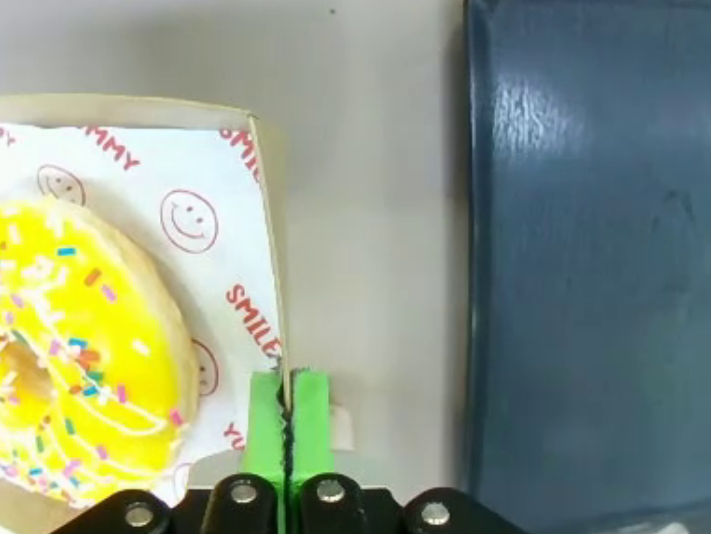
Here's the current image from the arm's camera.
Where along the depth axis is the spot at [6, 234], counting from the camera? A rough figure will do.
~0.15m
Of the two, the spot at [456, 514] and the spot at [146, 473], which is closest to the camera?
the spot at [456, 514]
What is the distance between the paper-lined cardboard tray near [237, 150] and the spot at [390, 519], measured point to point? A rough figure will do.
~0.09m
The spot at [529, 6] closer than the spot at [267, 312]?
nope
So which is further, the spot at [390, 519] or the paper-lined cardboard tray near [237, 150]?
the paper-lined cardboard tray near [237, 150]
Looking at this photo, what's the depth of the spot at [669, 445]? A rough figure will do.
~0.42m
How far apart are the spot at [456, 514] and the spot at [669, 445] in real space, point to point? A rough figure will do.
~0.38m
